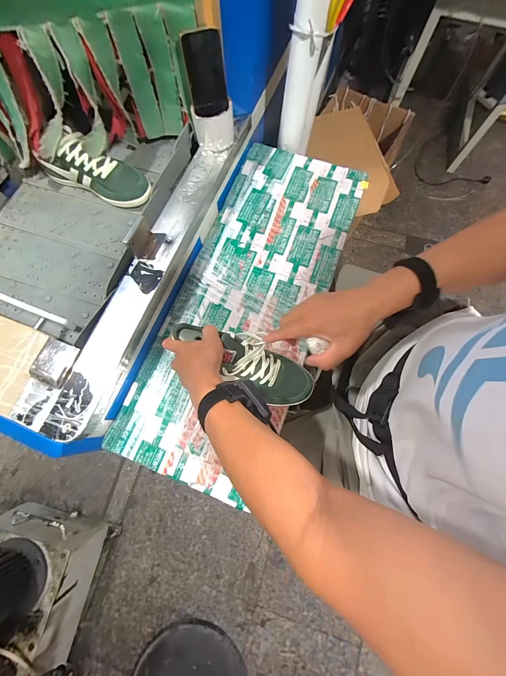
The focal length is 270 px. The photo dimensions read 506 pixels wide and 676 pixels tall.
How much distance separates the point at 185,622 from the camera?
0.985 m

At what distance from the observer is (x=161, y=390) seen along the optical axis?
561mm

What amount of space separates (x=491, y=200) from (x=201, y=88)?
1567 millimetres

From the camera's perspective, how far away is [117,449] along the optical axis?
1.714 ft

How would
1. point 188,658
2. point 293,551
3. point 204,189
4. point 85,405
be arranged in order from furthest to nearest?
1. point 188,658
2. point 204,189
3. point 85,405
4. point 293,551

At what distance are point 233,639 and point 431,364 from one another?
50.89 inches

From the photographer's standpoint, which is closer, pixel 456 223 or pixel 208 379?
pixel 208 379

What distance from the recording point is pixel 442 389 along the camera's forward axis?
0.272 meters

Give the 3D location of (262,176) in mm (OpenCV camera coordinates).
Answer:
(23, -417, 725)

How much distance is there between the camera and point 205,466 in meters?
0.519

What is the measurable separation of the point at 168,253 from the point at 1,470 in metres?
1.305

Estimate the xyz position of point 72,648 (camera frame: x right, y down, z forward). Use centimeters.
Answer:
(-66.1, 113.8, 96.0)

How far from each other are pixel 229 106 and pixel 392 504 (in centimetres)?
81.8

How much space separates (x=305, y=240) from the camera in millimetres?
669

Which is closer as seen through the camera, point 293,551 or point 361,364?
point 293,551

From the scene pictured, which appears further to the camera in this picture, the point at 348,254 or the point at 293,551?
the point at 348,254

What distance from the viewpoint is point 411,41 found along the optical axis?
4.196 ft

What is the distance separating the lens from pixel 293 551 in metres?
0.217

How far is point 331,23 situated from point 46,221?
761 mm

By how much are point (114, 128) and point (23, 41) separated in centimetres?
19.2

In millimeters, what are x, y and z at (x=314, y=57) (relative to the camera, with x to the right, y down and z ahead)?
(128, -583, 590)

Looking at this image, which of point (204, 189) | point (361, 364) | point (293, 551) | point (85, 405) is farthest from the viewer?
point (204, 189)

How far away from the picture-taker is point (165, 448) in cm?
52.8
